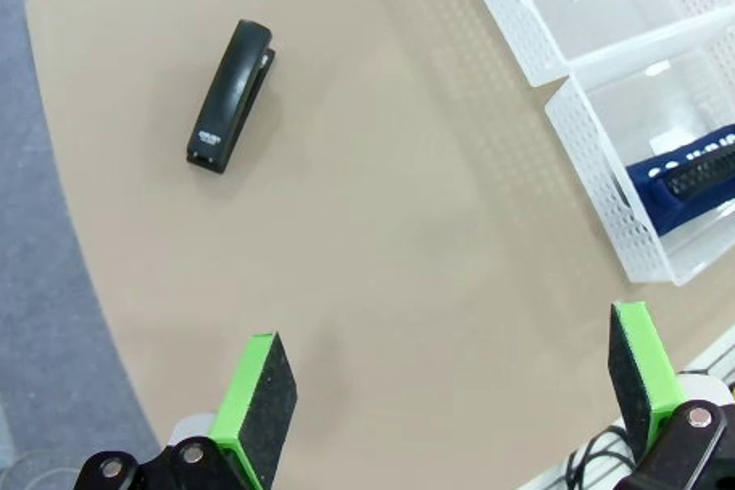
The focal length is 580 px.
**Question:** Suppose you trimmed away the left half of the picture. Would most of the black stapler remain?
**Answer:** no

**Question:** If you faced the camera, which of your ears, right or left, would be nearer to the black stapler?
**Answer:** right

